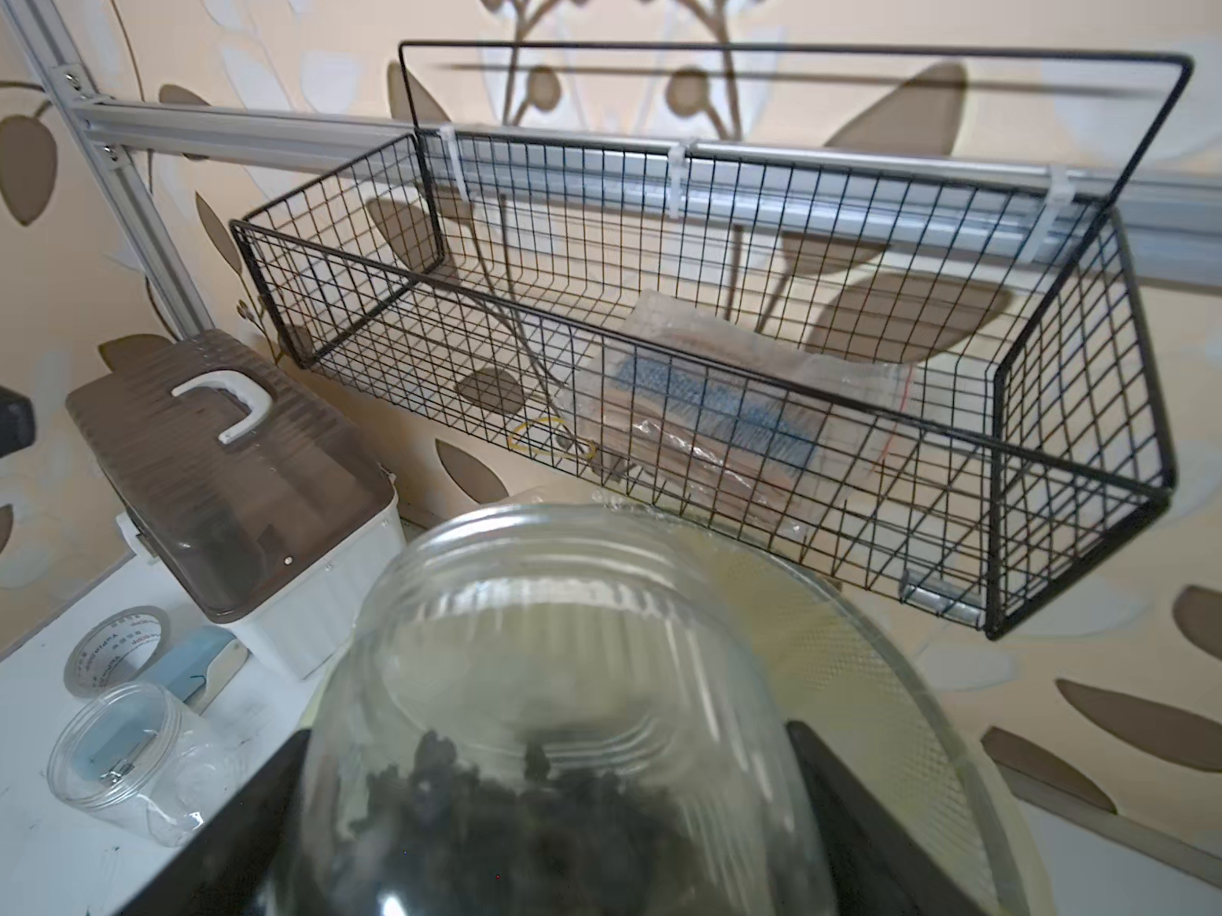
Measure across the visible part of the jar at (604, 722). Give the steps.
True size: about 6.9 cm
Edge pixels: (315, 724), (782, 722)
Size in pixels = sqrt((782 - 315)^2 + (724 - 722)^2) = 467 px
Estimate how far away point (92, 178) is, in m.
0.614
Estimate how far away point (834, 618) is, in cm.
25.0
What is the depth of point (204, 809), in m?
0.470
